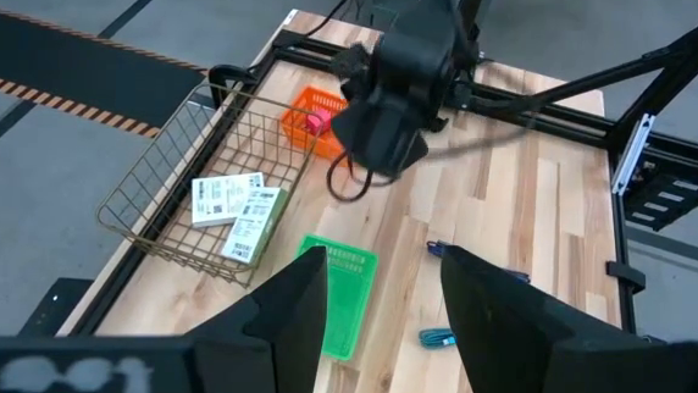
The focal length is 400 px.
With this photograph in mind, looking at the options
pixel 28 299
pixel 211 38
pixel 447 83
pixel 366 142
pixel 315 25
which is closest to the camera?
pixel 447 83

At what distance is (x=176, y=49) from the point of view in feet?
6.826

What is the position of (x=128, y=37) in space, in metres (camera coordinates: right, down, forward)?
(-1.178, -0.852, 2.102)

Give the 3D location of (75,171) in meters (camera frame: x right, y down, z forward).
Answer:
(-1.119, -0.102, 1.609)

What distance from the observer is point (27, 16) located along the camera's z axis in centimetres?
211.7

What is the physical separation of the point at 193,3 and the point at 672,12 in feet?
10.391

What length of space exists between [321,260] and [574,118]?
899mm

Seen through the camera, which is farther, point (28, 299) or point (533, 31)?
point (533, 31)

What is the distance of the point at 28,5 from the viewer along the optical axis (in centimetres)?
217.2

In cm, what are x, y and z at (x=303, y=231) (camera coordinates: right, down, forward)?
(-7.4, 5.6, 64.5)

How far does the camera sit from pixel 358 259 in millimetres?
579

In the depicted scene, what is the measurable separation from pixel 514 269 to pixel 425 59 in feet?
1.364

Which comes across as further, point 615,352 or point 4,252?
point 4,252

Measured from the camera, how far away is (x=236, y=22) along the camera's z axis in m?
2.254

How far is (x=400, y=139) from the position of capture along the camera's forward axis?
1.397 feet

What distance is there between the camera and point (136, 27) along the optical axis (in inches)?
84.77

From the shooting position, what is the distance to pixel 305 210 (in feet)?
2.186

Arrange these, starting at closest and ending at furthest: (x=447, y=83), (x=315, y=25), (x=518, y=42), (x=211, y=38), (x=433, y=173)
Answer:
(x=447, y=83), (x=433, y=173), (x=315, y=25), (x=211, y=38), (x=518, y=42)

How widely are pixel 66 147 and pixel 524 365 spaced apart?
6.673 feet

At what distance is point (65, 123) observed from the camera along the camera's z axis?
1739 millimetres

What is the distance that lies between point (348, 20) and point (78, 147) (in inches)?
62.32

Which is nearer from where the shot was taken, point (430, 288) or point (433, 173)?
point (430, 288)

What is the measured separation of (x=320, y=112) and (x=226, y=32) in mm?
1748
